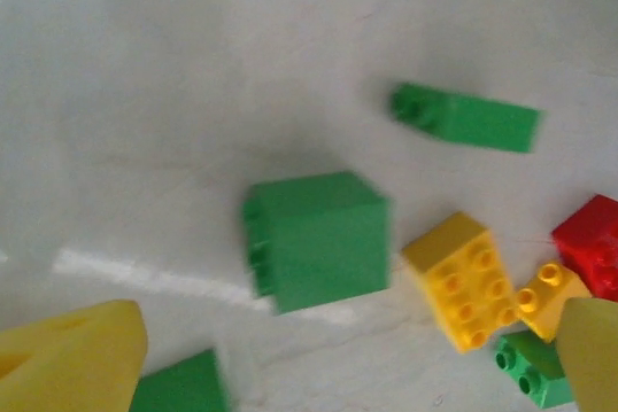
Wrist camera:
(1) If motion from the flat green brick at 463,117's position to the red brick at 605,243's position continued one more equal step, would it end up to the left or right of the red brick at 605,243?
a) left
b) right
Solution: b)
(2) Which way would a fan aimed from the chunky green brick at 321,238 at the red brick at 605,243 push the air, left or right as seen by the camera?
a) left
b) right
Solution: b)
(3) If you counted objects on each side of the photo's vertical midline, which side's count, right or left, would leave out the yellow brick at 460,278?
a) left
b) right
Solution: a)
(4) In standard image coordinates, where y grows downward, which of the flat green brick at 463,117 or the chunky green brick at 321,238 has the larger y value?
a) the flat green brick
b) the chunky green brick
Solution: b)
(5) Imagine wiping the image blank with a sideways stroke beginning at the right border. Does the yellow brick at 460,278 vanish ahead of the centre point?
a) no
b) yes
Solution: b)
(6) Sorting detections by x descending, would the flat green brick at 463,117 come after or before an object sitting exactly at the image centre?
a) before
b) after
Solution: a)
